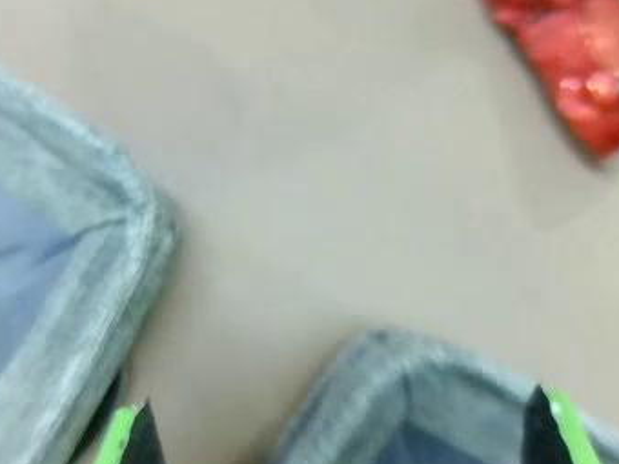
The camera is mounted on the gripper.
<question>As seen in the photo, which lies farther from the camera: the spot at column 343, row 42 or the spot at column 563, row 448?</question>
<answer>The more distant is the spot at column 343, row 42.</answer>
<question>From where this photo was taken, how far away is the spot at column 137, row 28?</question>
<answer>The spot at column 137, row 28 sits about 289 mm away.</answer>
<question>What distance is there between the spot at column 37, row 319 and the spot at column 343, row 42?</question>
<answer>Roughly 183 mm in a straight line.</answer>
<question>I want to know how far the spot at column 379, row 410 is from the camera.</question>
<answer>268 mm.</answer>
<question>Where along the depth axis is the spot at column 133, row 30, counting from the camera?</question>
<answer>The depth is 289 mm.</answer>
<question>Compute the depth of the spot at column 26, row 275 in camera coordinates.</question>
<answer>That's 266 mm.</answer>
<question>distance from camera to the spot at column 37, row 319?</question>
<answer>Roughly 265 mm.</answer>
